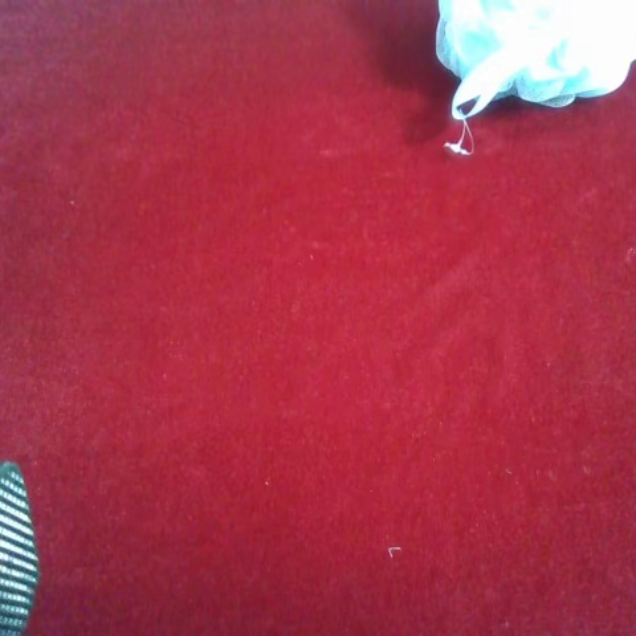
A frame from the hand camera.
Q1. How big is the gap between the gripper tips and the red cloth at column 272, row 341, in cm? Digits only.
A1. 29.9

